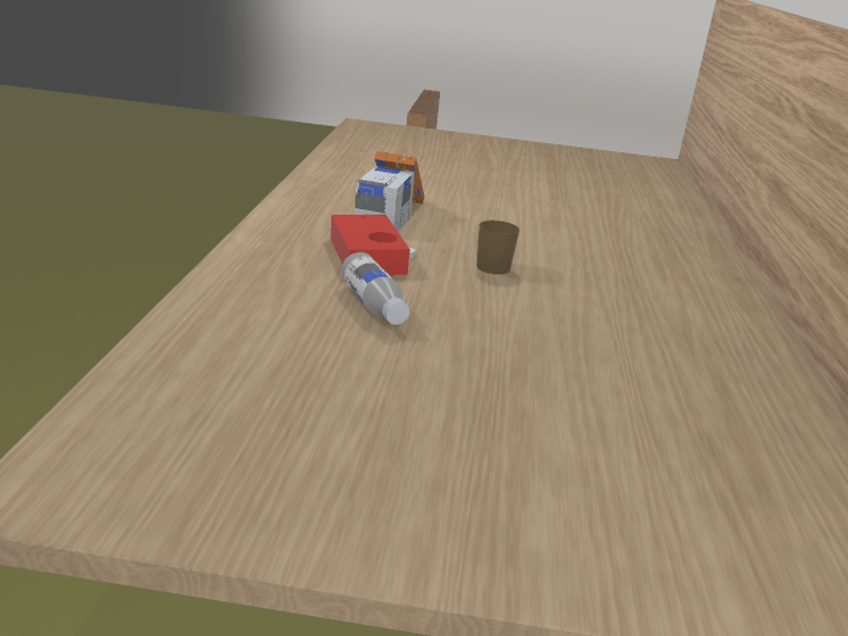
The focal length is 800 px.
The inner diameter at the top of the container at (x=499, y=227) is 56 millimetres.
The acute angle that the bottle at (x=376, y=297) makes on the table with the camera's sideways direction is 65 degrees.
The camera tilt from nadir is 64 degrees.
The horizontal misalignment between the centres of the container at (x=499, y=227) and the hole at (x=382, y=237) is 168 millimetres.
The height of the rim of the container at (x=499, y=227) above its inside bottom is 61 millimetres.
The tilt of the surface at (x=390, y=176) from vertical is 90 degrees.
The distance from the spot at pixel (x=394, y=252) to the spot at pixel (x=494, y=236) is 147 millimetres.
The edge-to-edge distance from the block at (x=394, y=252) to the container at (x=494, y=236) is 109 millimetres.
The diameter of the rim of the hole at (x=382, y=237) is 43 millimetres.
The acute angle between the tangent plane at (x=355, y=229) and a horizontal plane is 0 degrees.
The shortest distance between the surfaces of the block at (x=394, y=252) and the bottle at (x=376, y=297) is 29 millimetres.
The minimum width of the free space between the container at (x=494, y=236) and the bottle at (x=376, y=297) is 172 millimetres.
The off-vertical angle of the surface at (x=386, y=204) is 0 degrees.
